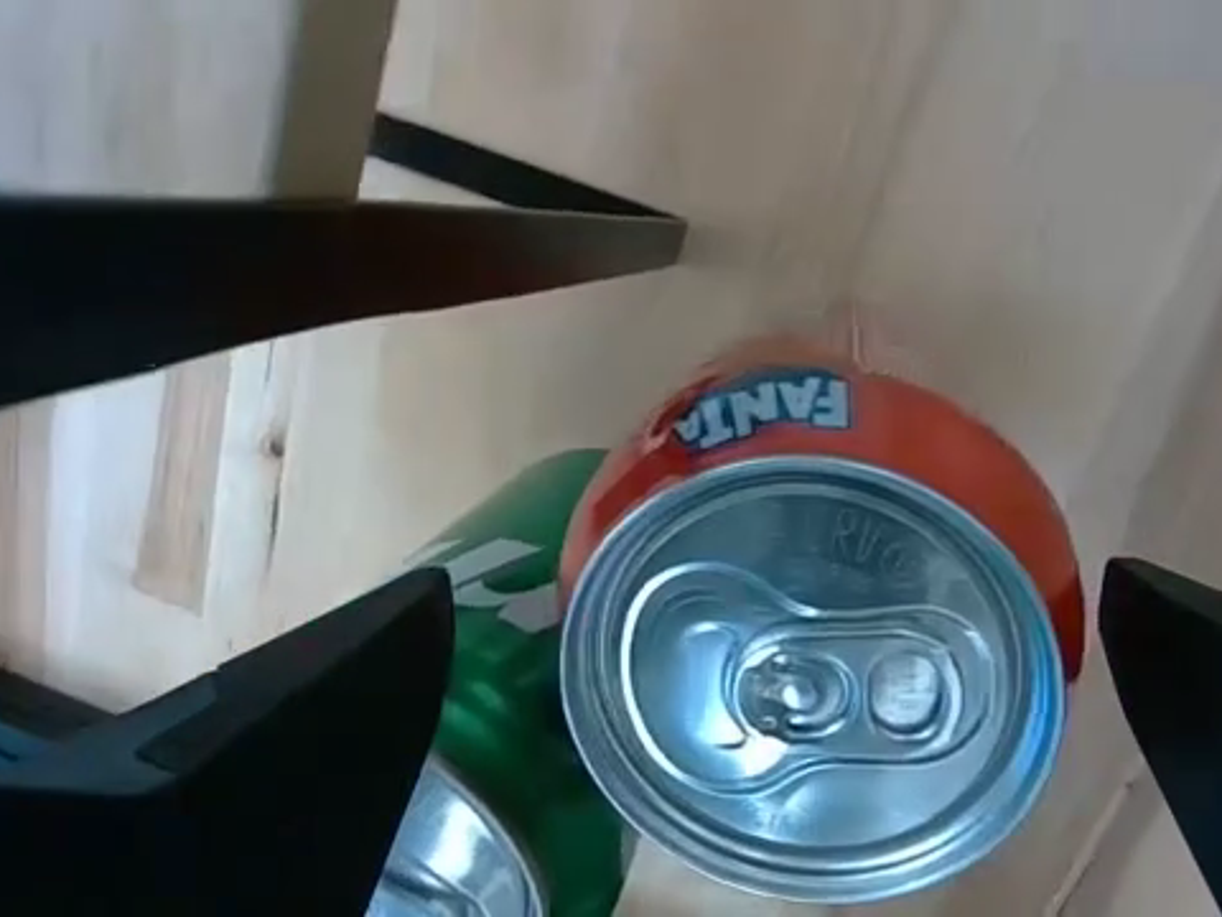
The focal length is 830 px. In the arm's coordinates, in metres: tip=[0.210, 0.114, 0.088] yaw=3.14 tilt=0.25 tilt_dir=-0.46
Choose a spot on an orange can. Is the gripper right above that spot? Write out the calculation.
Orange can: at (818, 648)
Spot straight below the gripper: (766, 608)
Offset right in the image ≈ 0.008 m
Offset up in the image ≈ 0.006 m, after correcting for the viewing angle (in raw pixels, the point is below the landing spot)
Image right, in the arm's axes = (cos(yaw), sin(yaw)) = (cos(3.14), sin(3.14)) = (-1.000, 0.002)
Image up, in the arm's axes = (-sin(yaw), cos(yaw)) = (-0.002, -1.000)
Move = offset right × image right + offset up × image up = 0.008 × (-1.000, 0.002) + 0.006 × (-0.002, -1.000) = (-0.008, -0.006) m
Target = tip + move = (0.210, 0.114) + (-0.008, -0.006) = (0.202, 0.108) m
Distance to move = √((-0.008)² + (-0.006)²) = 0.010 m
Lined up (within 0.02 m)? 0.010 < 0.02, so yes
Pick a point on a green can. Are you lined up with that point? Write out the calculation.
Green can: at (495, 668)
Spot straight below the gripper: (766, 608)
Offset right in the image ≈ -0.034 m
Offset up in the image ≈ -0.007 m
Image right, in the arm's axes = (cos(yaw), sin(yaw)) = (cos(3.14), sin(3.14)) = (-1.000, 0.002)
Image up, in the arm's axes = (-sin(yaw), cos(yaw)) = (-0.002, -1.000)
Move = offset right × image right + offset up × image up = -0.034 × (-1.000, 0.002) + (-0.007) × (-0.002, -1.000) = (0.034, 0.007) m
Target = tip + move = (0.210, 0.114) + (0.034, 0.007) = (0.244, 0.121) m
Distance to move = √(0.034² + 0.007²) = 0.035 m
Lined up (within 0.02 m)? 0.035 ≥ 0.02, so no
